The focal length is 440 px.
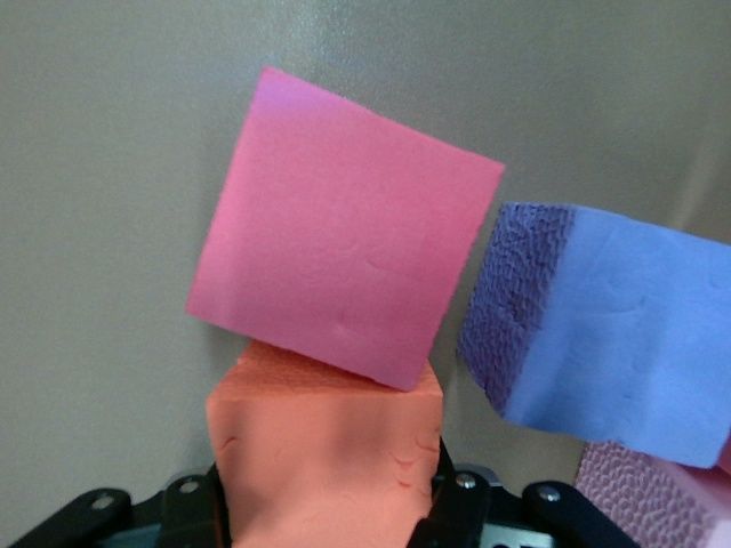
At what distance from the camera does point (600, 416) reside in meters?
0.114

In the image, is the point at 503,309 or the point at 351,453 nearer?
the point at 351,453

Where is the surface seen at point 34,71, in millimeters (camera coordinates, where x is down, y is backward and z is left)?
(-68, -146, 111)

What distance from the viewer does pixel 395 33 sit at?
0.488 ft

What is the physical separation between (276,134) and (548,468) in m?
0.170

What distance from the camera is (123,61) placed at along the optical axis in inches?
5.79

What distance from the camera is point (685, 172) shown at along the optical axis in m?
0.161

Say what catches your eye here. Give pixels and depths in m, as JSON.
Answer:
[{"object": "blue-violet block", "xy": [605, 330], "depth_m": 0.111}, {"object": "red block", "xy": [344, 267], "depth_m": 0.097}]

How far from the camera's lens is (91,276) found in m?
0.160

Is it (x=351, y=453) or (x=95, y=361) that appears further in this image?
(x=95, y=361)

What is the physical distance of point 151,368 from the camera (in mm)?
167

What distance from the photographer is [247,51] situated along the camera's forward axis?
0.148 meters

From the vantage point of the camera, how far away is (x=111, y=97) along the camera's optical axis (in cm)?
14.9

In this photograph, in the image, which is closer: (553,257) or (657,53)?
(553,257)

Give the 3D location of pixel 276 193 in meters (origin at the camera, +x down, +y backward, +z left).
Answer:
(-0.018, -0.094, 0.019)

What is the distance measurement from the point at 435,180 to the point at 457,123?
0.071 meters

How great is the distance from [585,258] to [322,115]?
7.1 centimetres

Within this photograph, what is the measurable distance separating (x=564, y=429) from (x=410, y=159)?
0.080 m
